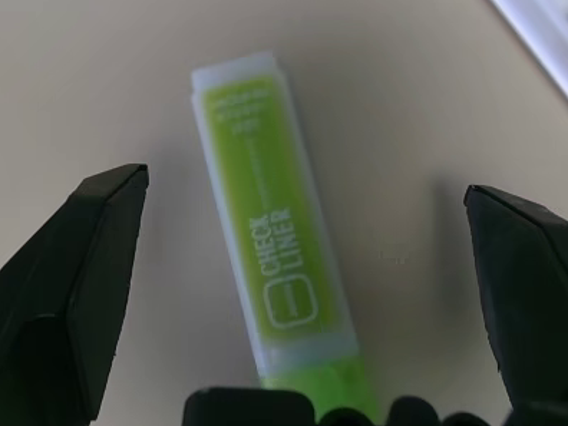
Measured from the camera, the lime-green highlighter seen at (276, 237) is 5 inches away.
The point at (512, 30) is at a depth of 6 inches.
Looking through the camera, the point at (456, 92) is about 6 inches away.
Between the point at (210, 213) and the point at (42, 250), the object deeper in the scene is the point at (210, 213).
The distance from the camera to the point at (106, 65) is 6 inches.
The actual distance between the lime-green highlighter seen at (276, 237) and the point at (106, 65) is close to 3 inches.
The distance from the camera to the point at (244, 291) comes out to 5 inches.
